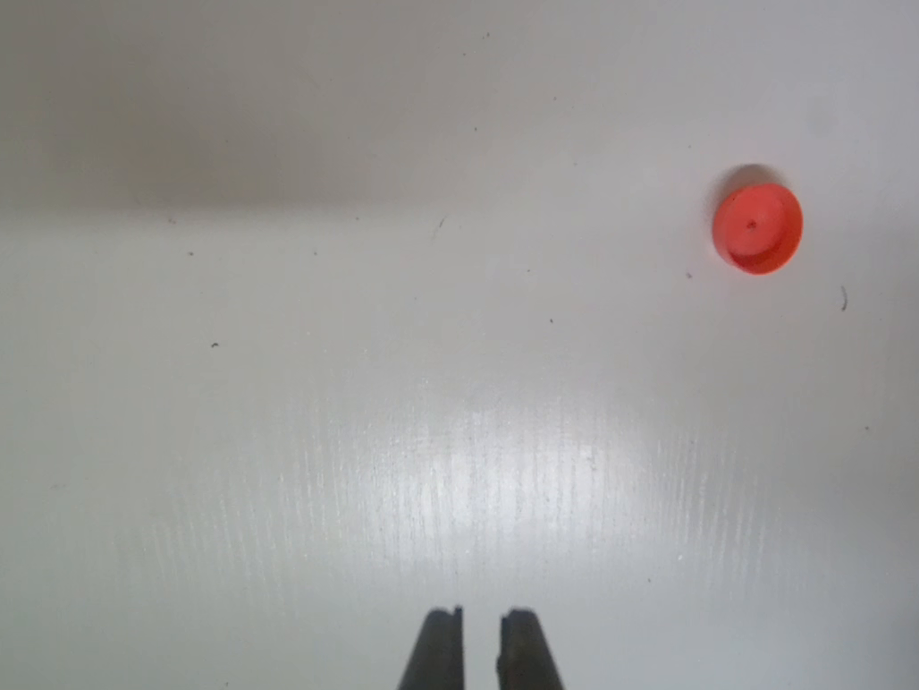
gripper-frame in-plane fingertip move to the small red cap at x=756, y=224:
right 3.4 inches, then up 0.9 inches
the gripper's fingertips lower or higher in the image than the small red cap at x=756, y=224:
lower
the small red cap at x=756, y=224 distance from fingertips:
5.8 inches
